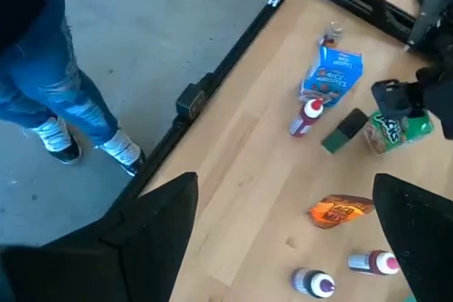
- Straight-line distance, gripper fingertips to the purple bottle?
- 33 cm.
